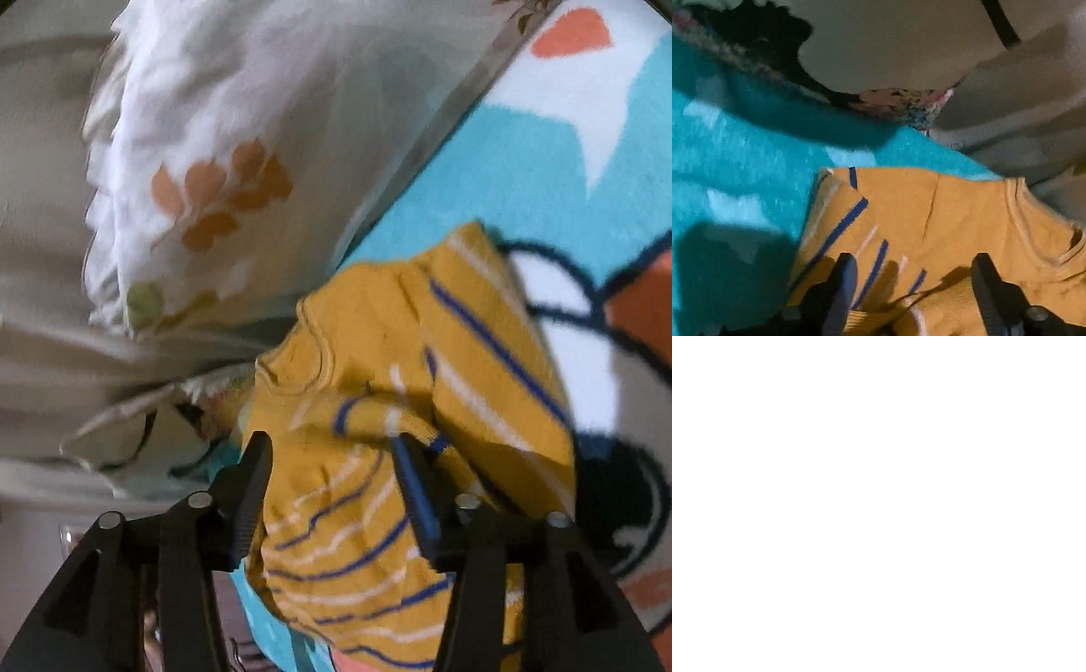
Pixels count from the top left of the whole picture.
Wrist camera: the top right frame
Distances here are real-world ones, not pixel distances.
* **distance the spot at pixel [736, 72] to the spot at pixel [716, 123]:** 0.050 m
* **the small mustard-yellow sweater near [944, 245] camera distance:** 0.213 m
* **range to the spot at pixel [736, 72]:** 0.213 m
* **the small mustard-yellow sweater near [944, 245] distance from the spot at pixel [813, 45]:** 0.174 m
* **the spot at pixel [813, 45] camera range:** 0.151 m
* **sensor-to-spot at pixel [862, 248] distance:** 0.179 m
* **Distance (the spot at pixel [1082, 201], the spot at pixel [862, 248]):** 0.250 m
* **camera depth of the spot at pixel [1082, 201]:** 0.251 m
